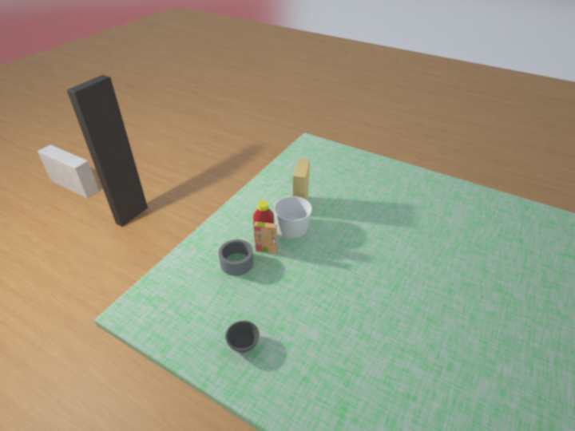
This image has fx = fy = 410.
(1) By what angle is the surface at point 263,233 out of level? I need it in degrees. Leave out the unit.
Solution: 90
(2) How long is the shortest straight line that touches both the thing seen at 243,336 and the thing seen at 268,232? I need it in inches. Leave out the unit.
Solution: 10.1
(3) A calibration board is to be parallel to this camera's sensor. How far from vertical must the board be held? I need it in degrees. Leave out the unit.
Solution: 41
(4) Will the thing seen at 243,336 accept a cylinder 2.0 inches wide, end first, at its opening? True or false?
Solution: true
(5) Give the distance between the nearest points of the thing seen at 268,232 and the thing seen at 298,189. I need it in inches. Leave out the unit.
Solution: 6.5
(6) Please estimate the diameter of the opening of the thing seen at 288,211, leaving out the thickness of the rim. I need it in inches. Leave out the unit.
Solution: 4.2
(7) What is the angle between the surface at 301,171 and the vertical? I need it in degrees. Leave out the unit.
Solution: 89
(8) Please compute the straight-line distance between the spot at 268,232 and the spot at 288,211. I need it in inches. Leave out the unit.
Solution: 6.9
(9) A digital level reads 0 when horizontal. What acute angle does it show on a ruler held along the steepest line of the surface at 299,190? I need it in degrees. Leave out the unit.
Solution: 90
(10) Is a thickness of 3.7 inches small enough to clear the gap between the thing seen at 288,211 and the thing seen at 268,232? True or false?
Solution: false
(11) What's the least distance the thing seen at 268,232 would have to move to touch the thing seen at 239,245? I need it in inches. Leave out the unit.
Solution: 0.8
